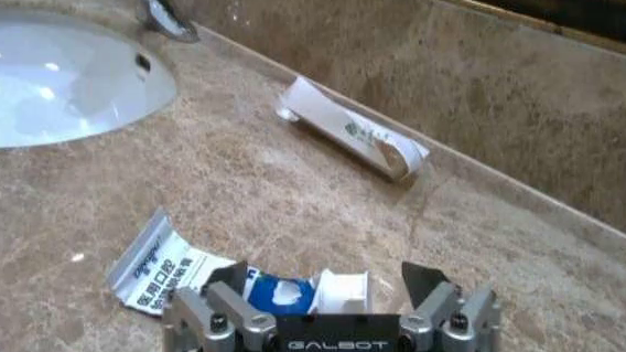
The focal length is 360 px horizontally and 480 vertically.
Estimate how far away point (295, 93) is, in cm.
39.7
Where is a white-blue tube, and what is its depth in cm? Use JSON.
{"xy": [177, 268], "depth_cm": 23.2}
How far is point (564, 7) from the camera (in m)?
0.344
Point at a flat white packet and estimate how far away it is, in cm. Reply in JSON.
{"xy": [353, 137], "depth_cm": 35.9}
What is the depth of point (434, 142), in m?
0.445
